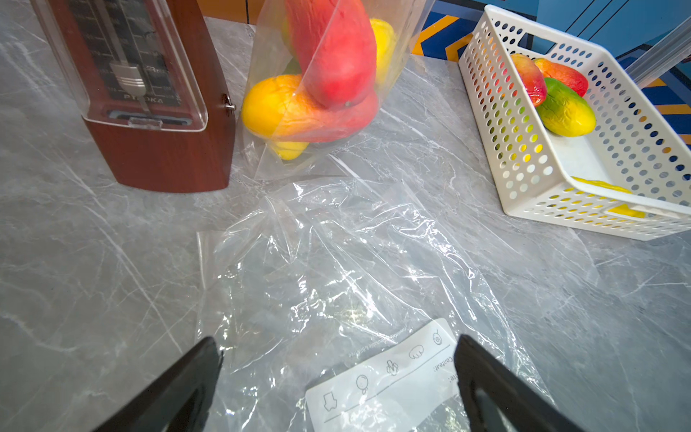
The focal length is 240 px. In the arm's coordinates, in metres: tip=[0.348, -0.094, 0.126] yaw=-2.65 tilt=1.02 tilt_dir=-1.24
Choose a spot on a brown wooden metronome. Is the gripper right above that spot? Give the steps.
Brown wooden metronome: at (135, 53)
Where the gripper would land: (304, 356)
Offset right in the image ≈ -0.123 m
Offset up in the image ≈ 0.145 m
Image right, in the arm's axes = (cos(yaw), sin(yaw)) = (cos(-2.65), sin(-2.65)) = (-0.882, -0.472)
Image up, in the arm's axes = (-sin(yaw), cos(yaw)) = (0.472, -0.882)
Move = offset right × image right + offset up × image up = -0.123 × (-0.882, -0.472) + 0.145 × (0.472, -0.882) = (0.177, -0.070) m
New position = tip + move = (0.348, -0.094) + (0.177, -0.070) = (0.525, -0.164) m
Length of the move = √(0.177² + (-0.070)²) = 0.190 m
Lined up (within 0.02 m)? 0.190 ≥ 0.02, so no
